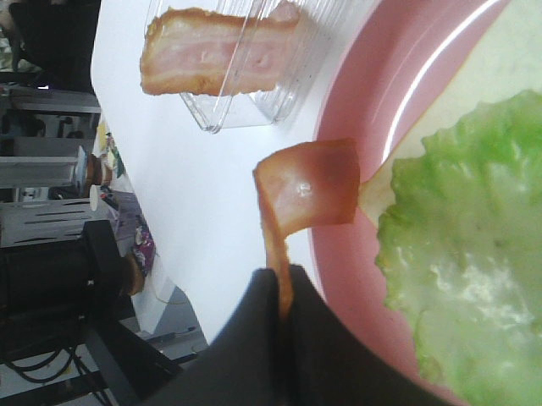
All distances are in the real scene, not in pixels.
Operator: need distance the spot at pixel (105, 194) to the spot at pixel (540, 233)
Robot: The estimated distance from the spot at pixel (540, 233) to the spot at pixel (105, 194) is 101.1 cm.
Operator: What is the depth value of the spot at pixel (105, 194)?
Robot: The camera depth at the spot at pixel (105, 194) is 101.9 cm.
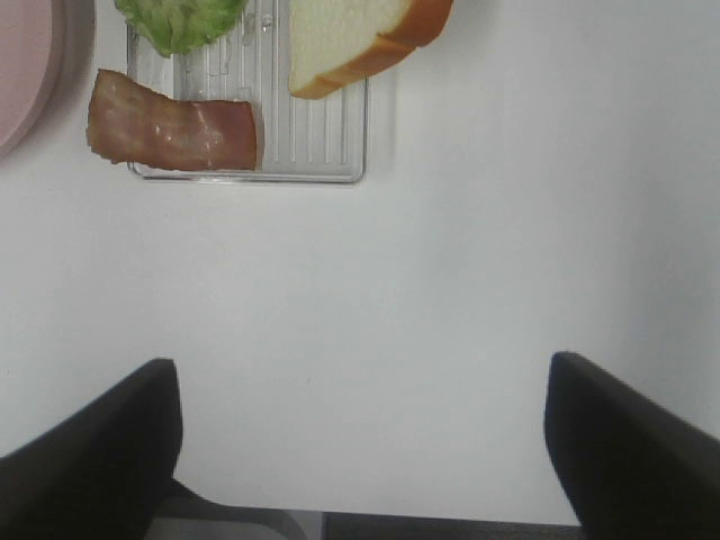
Operator: need distance the spot at pixel (388, 323) to the spot at pixel (271, 200)
Robot: The estimated distance from the spot at pixel (271, 200) to the spot at pixel (388, 323) is 11.0 cm.
Operator: What is the depth value of the spot at pixel (339, 34)?
Robot: The camera depth at the spot at pixel (339, 34) is 28.2 cm.
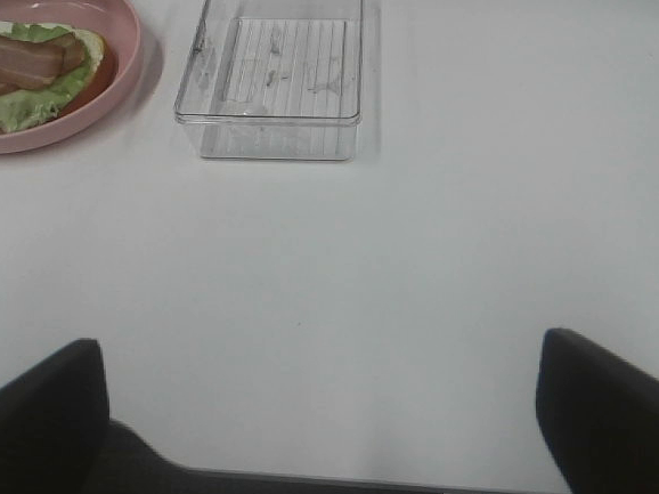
Operator: need distance the spot at pixel (138, 411) to the spot at pixel (9, 147)
Robot: The estimated distance from the spot at pixel (9, 147) to the spot at pixel (138, 411) is 23.2 cm.
Operator: What is the depth value of the spot at pixel (9, 147)?
Robot: The camera depth at the spot at pixel (9, 147) is 42.3 cm.
